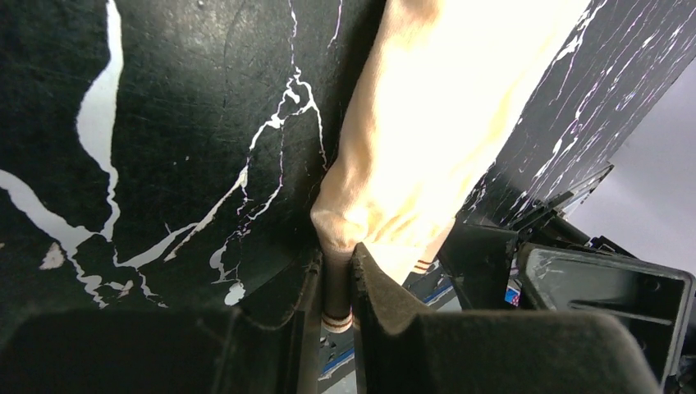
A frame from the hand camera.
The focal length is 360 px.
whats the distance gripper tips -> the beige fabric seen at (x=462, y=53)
roughly 8.5 cm
